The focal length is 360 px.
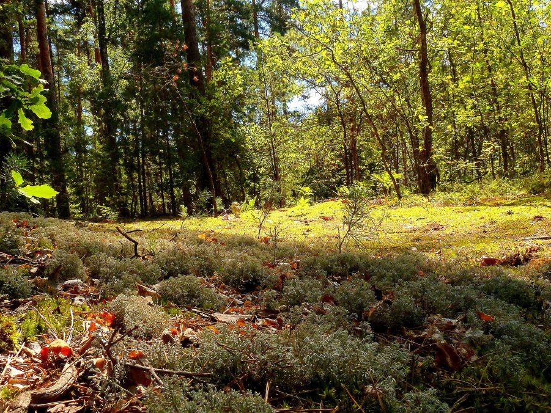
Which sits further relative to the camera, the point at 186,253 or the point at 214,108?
the point at 214,108

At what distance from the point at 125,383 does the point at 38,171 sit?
38.9 feet

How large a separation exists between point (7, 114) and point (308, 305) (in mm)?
2323

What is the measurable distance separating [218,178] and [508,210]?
869cm

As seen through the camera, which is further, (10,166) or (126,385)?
(10,166)

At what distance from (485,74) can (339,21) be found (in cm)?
628

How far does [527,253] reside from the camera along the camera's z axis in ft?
13.9

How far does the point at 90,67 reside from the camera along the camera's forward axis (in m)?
17.1

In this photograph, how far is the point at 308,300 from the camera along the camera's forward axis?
2.90 metres

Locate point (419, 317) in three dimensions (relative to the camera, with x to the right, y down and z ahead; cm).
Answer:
(104, 80, 262)

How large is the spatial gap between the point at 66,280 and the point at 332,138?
1693cm

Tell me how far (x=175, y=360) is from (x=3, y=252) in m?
2.86

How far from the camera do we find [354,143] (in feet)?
55.7

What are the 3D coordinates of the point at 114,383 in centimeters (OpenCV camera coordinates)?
(-65, 72, 146)

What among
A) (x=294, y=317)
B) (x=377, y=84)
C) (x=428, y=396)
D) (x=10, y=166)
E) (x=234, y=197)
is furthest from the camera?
(x=234, y=197)

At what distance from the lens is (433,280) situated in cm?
325

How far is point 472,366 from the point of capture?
192 centimetres

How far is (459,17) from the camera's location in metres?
12.3

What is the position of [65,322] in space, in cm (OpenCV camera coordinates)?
(-131, 72, 224)

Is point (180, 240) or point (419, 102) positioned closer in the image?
point (180, 240)

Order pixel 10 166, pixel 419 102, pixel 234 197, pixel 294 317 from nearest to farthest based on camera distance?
pixel 294 317 < pixel 10 166 < pixel 419 102 < pixel 234 197

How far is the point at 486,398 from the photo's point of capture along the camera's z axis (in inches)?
66.7

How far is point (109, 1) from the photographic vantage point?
1520cm
